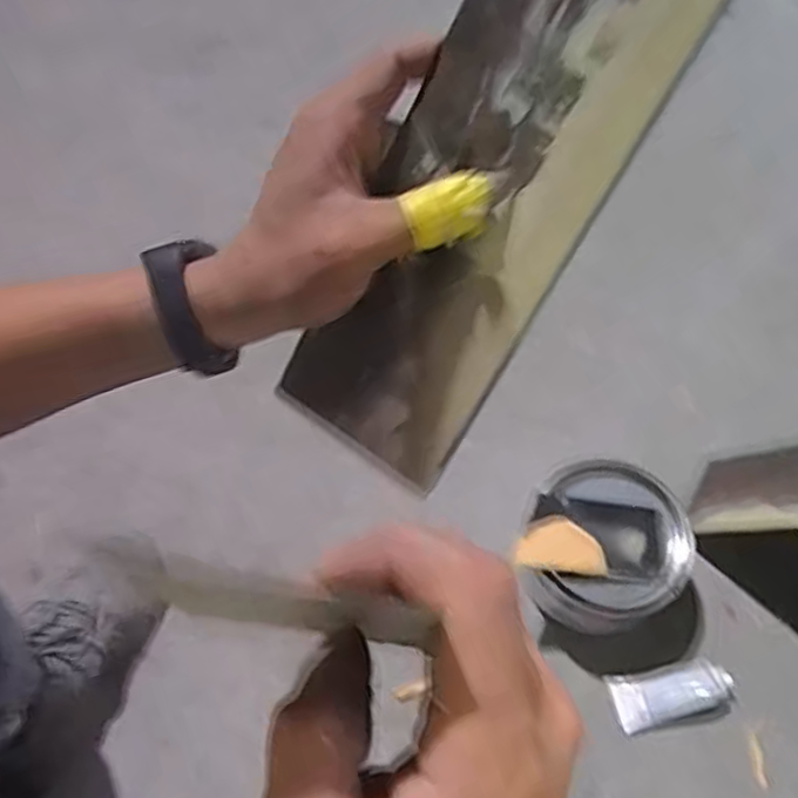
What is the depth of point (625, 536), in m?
0.725
